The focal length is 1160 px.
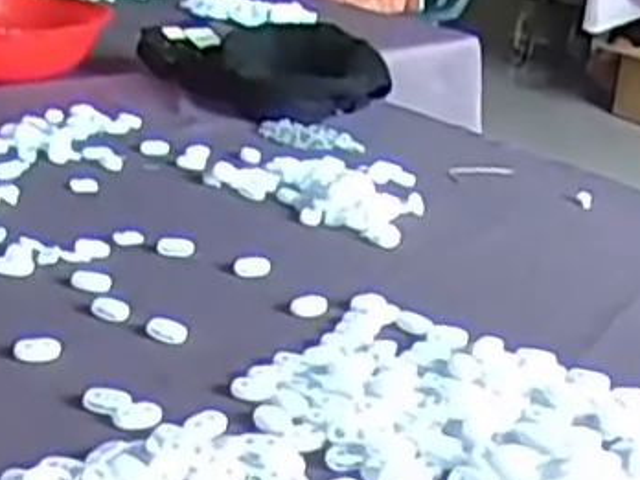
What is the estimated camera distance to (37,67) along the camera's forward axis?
107.6cm

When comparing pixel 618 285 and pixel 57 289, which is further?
pixel 618 285

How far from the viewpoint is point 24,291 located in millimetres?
668

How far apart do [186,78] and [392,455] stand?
634mm

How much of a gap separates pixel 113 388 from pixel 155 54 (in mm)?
644

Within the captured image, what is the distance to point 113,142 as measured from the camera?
3.048 ft

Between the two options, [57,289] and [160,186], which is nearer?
[57,289]

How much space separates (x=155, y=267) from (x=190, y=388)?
140mm

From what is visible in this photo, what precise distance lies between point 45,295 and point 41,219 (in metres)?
0.118

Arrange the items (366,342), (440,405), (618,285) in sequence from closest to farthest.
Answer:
(440,405) → (366,342) → (618,285)

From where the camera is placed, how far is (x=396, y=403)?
1.859 ft

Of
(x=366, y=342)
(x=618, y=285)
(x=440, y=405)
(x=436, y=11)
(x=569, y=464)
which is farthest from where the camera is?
(x=436, y=11)

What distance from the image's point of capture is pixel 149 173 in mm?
877

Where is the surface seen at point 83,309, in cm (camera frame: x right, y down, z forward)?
(-13.1, 3.9, 64.7)

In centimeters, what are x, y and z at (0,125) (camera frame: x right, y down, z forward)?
(-25.3, -9.1, 93.1)

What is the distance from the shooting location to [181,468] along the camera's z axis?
1.631ft

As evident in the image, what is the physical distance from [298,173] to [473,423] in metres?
0.359

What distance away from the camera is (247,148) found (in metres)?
0.946

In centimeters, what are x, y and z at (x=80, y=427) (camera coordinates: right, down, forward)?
(-11.1, 8.7, 54.0)

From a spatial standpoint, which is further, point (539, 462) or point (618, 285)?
point (618, 285)

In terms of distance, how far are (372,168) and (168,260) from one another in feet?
0.824

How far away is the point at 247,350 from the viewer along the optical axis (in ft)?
2.036

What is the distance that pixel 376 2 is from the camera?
1.731 metres
